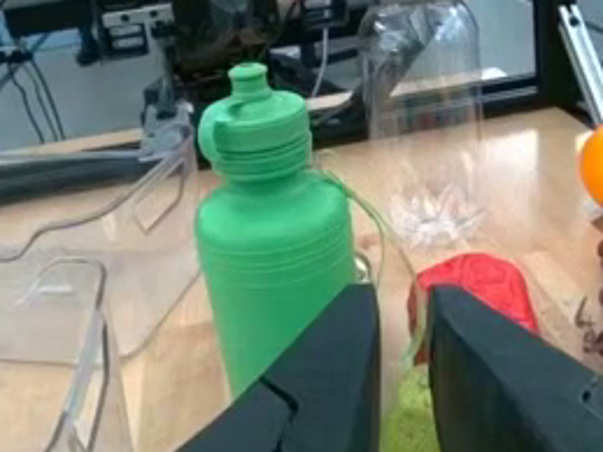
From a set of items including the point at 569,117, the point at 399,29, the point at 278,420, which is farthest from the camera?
the point at 569,117

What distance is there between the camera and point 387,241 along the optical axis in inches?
22.40

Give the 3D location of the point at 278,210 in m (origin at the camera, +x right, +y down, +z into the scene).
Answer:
(-0.010, -0.007, 0.330)

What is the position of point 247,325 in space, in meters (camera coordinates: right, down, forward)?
(-0.024, 0.044, 0.345)

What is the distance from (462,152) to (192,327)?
9.30 inches

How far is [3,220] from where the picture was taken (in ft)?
2.360

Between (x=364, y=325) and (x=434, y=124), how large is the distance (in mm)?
474

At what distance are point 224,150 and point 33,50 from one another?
102.1 cm

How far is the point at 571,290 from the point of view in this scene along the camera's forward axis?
48.5 cm

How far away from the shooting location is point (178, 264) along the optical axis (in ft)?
1.907

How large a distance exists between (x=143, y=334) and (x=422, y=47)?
0.894 feet

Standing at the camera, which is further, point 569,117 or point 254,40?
point 569,117

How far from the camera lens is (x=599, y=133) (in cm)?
55.0

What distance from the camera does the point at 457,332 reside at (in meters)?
0.090

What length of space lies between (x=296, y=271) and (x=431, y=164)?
262 mm

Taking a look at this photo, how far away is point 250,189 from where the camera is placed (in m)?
0.330

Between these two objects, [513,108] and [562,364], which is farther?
[513,108]

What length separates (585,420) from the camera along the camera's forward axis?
0.218 ft

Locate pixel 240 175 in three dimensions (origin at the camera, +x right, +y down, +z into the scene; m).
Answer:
(-0.026, -0.022, 0.326)

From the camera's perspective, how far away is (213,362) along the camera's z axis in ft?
1.550

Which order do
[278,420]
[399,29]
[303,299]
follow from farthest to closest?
[399,29] → [303,299] → [278,420]

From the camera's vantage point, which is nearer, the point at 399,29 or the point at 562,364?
the point at 562,364

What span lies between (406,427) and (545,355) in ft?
0.740
